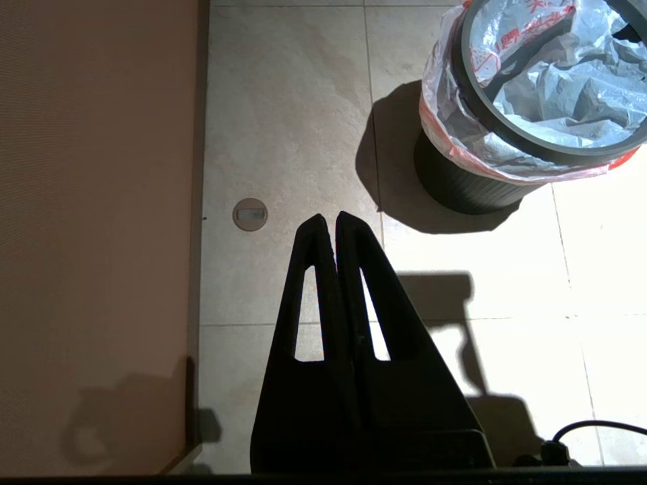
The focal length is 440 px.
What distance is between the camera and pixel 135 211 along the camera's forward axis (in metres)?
0.468

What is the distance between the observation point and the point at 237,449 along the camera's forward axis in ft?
2.113

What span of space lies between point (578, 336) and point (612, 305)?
3.31 inches

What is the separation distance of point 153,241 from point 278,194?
0.959ft

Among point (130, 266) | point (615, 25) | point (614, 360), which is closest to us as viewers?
point (130, 266)

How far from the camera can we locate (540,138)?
53.7 cm

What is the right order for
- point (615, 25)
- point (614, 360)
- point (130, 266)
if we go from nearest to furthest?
point (130, 266) < point (615, 25) < point (614, 360)

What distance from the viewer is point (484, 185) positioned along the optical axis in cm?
63.4

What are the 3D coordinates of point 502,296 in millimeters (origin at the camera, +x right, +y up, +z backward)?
(300, -91, -756)

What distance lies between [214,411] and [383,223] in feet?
1.354

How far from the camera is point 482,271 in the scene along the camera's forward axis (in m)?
0.764

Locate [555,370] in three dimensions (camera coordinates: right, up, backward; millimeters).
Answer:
(376, -209, -733)

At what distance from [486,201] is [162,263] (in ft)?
1.620

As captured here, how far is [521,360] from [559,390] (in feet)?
0.244

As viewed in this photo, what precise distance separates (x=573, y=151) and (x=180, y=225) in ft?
1.651

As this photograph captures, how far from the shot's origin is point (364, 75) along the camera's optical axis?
2.725ft

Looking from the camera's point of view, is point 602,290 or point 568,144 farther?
point 602,290

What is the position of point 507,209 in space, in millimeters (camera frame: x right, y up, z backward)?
(324, 59, -797)

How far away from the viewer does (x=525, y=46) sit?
0.591m

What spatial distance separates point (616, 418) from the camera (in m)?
0.723

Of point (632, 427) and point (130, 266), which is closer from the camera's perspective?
point (130, 266)

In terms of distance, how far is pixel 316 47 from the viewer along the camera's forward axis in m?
0.837
